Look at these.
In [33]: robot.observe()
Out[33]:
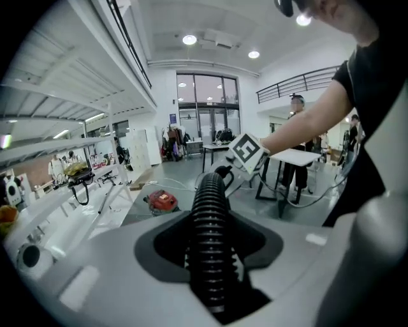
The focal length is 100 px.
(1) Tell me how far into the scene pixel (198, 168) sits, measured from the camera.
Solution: 3.07 m
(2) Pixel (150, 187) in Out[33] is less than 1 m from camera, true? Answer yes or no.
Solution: no
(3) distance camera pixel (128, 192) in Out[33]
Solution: 1.40 m
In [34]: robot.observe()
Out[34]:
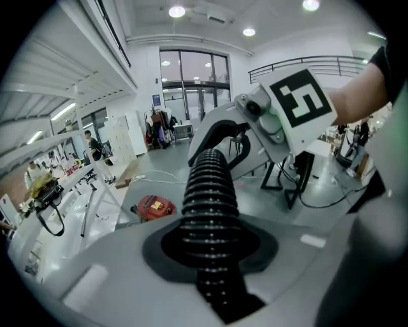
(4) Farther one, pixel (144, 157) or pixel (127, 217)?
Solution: pixel (144, 157)
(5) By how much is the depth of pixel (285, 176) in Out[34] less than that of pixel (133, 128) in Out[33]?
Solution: 2.42 m
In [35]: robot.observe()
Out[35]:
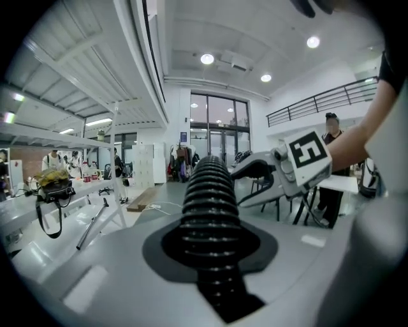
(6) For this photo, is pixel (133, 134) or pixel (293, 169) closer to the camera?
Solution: pixel (293, 169)
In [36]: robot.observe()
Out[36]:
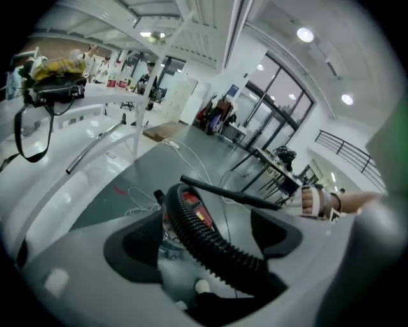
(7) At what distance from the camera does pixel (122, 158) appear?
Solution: 1.04 m
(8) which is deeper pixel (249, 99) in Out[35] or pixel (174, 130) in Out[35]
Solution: pixel (249, 99) in Out[35]
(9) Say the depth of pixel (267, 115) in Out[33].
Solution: 5.63 m
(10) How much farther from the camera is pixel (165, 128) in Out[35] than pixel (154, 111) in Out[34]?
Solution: 0.91 m
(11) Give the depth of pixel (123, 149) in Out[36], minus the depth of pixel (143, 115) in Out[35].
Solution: -1.93 m
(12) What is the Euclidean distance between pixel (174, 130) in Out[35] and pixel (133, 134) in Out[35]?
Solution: 2.23 m
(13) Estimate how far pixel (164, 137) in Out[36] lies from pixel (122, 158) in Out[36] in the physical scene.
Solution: 1.10 m
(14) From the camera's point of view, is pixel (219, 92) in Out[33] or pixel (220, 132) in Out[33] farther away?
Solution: pixel (219, 92) in Out[33]
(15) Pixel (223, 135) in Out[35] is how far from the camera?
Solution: 5.18 m
